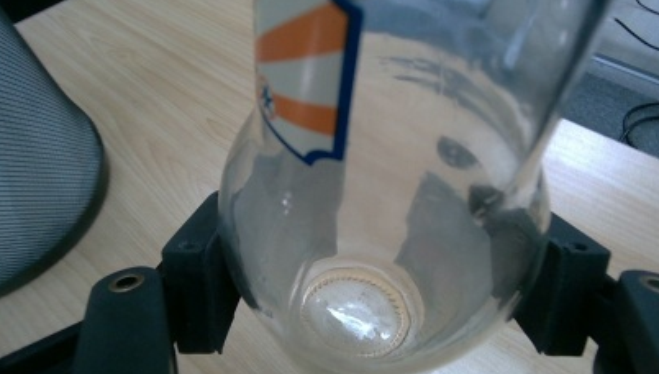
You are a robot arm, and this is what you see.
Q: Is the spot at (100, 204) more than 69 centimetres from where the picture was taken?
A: No
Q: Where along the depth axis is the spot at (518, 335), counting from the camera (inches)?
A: About 9.4 inches from the camera.
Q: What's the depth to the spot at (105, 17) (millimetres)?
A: Around 463 millimetres.
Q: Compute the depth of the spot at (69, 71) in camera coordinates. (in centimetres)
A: About 40.6 centimetres from the camera.
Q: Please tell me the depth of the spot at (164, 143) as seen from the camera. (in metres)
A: It's 0.343 metres away.
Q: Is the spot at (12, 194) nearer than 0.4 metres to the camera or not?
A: Yes
